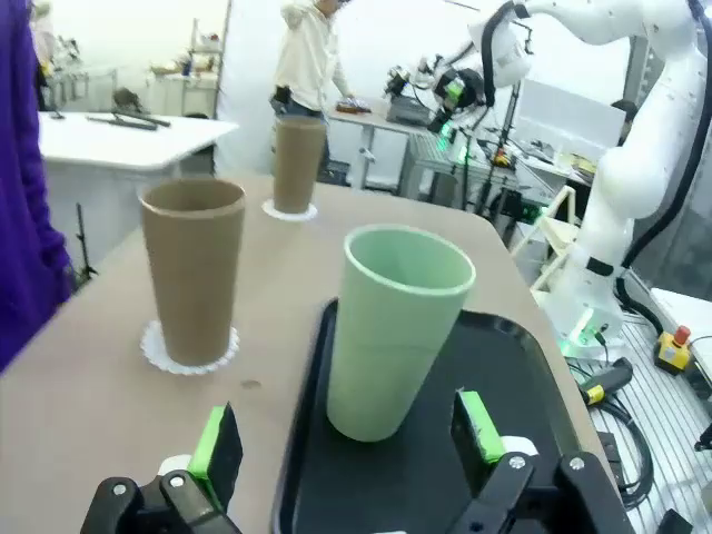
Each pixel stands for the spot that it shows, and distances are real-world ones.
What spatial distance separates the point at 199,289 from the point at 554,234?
5.404 ft

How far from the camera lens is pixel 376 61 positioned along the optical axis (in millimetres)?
2774

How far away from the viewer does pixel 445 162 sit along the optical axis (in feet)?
4.74

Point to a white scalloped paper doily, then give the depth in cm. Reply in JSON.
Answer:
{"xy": [159, 346], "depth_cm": 35.8}

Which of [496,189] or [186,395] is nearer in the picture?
[186,395]

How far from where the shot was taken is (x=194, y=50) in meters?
3.46

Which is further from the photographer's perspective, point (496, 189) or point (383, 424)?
point (496, 189)

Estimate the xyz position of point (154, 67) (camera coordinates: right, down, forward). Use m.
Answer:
(-1.977, -2.085, 3.357)

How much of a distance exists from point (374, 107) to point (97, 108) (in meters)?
3.64

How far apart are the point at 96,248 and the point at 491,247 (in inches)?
83.00

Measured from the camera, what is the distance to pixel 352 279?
0.783ft

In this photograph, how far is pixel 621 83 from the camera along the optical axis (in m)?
2.54

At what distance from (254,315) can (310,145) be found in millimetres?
302

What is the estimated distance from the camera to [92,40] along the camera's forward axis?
11.149 feet

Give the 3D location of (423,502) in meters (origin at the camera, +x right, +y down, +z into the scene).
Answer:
(0.053, 0.166, 0.259)

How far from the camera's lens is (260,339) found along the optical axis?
1.314 ft

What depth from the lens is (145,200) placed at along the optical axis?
0.28m

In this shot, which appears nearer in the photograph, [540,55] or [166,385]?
[166,385]
